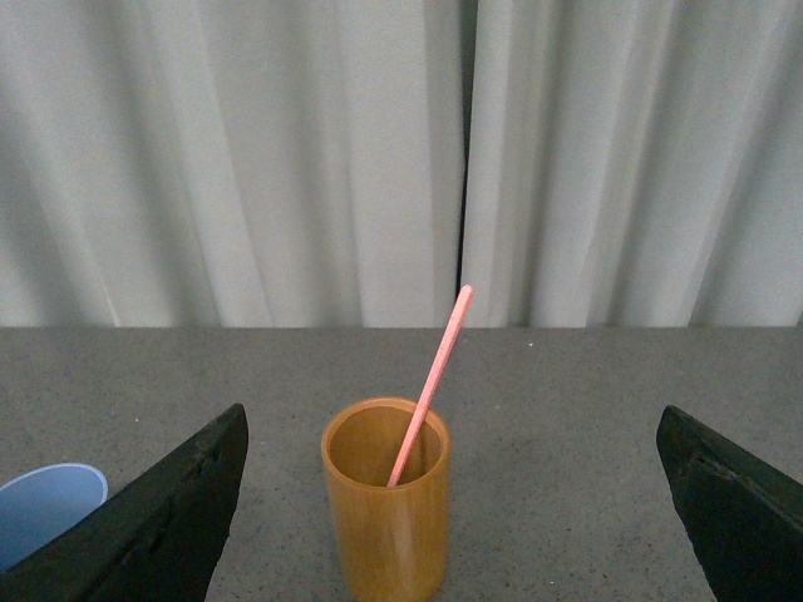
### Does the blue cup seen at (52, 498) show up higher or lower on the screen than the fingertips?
Lower.

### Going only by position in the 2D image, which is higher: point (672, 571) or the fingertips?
The fingertips.

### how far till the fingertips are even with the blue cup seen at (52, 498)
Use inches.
5.5 in.

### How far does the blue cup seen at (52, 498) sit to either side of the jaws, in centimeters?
23.5 cm left.

